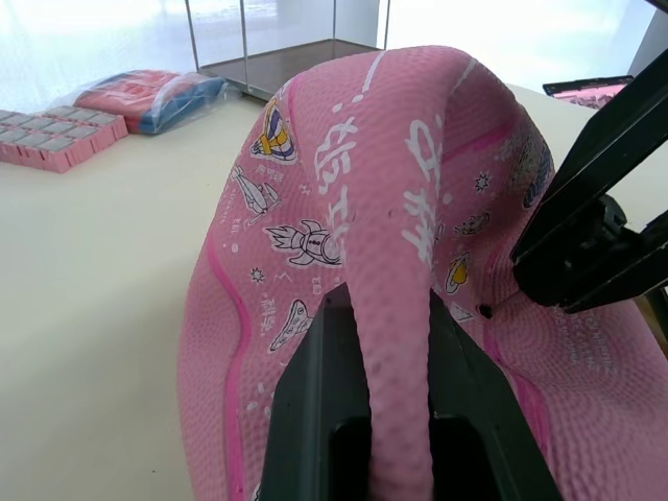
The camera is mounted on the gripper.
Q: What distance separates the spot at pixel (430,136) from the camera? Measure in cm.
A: about 7.1 cm
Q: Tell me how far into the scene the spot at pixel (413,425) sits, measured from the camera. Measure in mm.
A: about 55 mm
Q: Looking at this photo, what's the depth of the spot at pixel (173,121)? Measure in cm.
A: about 42.7 cm
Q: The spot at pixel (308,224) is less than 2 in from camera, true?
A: no
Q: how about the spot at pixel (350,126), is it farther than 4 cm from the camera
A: yes
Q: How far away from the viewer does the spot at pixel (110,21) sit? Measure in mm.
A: about 468 mm
